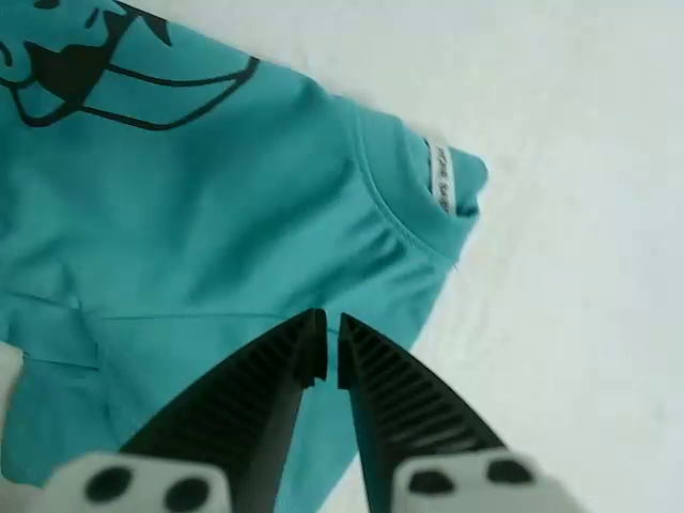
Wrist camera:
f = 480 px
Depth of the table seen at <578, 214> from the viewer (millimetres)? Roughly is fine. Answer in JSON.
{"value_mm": 254}
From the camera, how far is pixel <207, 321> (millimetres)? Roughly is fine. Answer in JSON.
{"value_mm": 220}
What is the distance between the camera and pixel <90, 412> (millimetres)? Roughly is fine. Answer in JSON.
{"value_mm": 215}
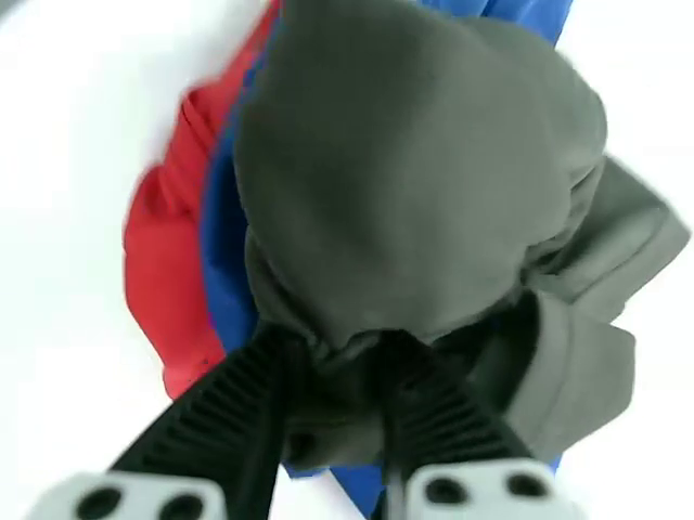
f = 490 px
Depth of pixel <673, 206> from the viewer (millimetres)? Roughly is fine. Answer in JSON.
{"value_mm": 207}
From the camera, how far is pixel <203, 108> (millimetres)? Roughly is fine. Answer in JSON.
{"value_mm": 179}
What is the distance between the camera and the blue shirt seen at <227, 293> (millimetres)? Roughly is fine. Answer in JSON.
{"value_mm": 165}
